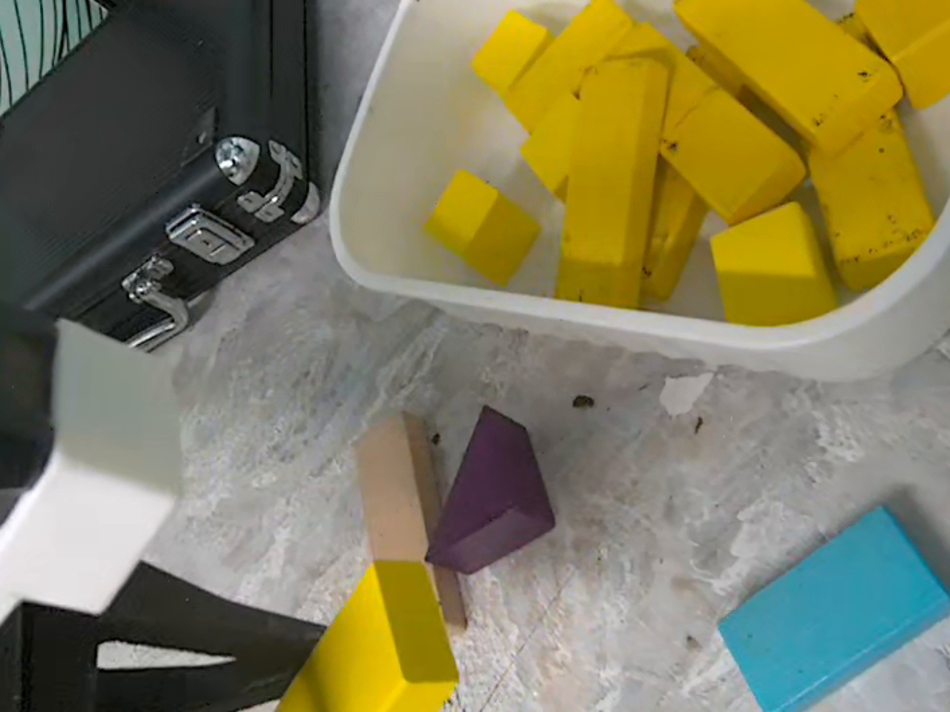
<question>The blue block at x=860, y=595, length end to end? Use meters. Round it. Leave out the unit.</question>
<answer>0.06</answer>
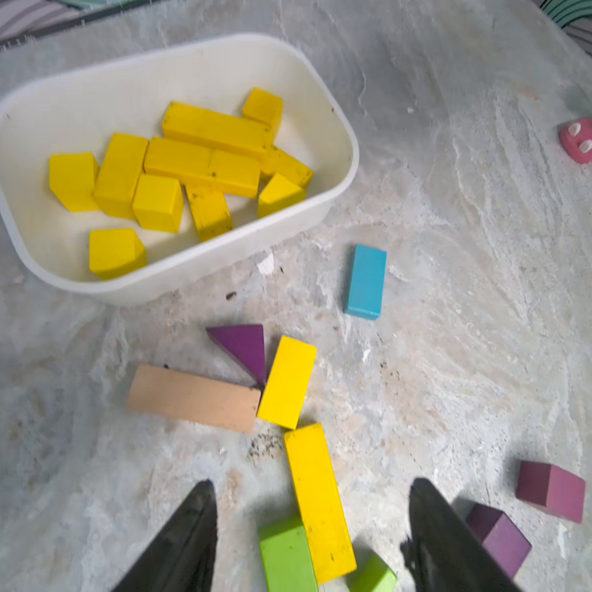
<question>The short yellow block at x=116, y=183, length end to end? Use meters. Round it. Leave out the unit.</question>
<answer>0.06</answer>
